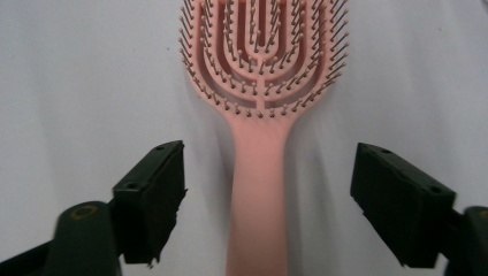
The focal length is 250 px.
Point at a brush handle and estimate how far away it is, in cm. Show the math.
Pixel: (257, 250)
Edges: (231, 199), (284, 199)
Size in pixels = 284 - 231 = 53 px
Real size ≈ 2.2 cm
Depth = focal length × real size / size in pixels = 250 × 2.2 / 53 = 10.4 cm
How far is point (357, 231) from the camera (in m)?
0.123
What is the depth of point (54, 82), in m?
0.126
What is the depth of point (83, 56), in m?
0.126
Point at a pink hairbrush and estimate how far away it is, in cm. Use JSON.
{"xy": [262, 52], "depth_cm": 11.1}
